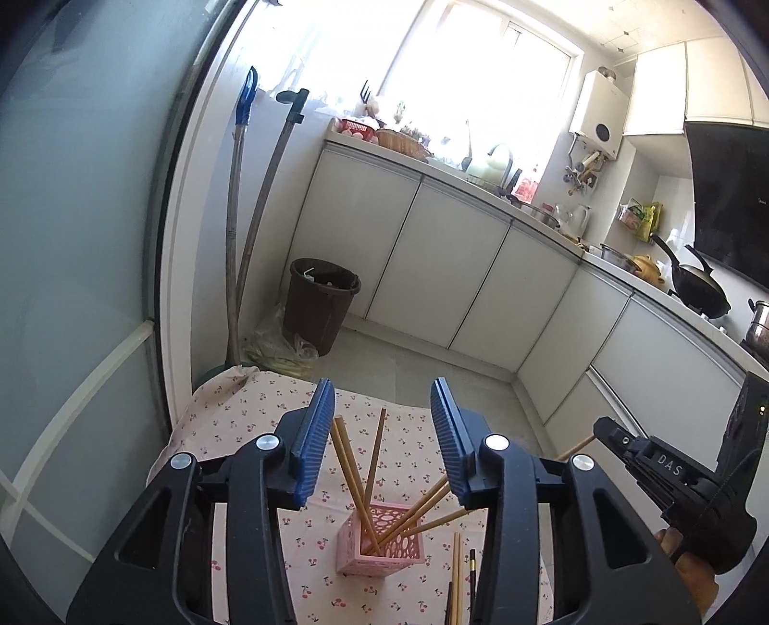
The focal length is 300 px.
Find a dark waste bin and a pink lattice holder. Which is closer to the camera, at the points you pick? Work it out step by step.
Dark waste bin: pixel (318, 302), depth ~ 93.9 cm
Pink lattice holder: pixel (402, 552), depth ~ 26.2 cm
Comparison: 26.2 < 93.9
Answer: pink lattice holder
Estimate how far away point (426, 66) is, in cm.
132.4
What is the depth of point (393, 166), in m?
1.01
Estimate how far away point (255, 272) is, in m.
0.87
